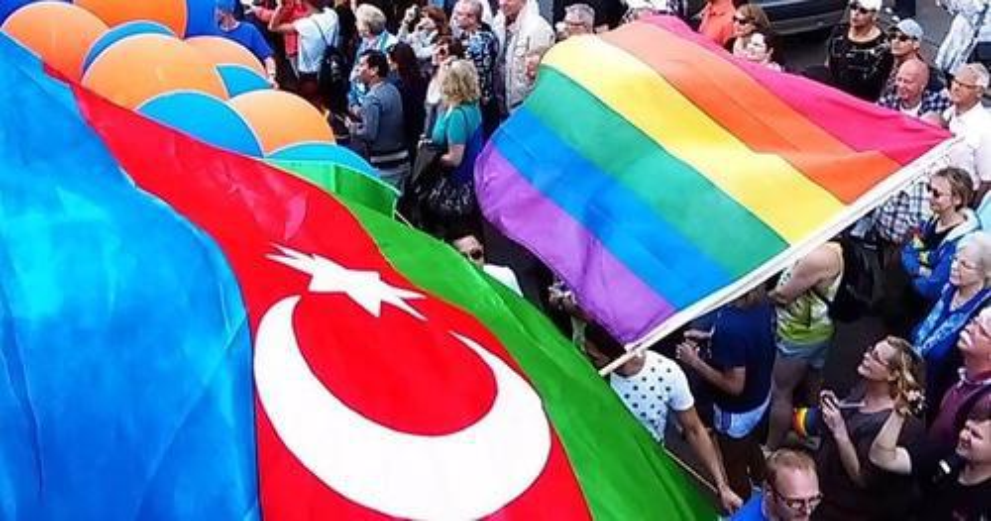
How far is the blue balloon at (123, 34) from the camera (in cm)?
539.8
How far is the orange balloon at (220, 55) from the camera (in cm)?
594.9
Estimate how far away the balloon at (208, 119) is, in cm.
471.9
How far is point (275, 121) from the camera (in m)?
5.156
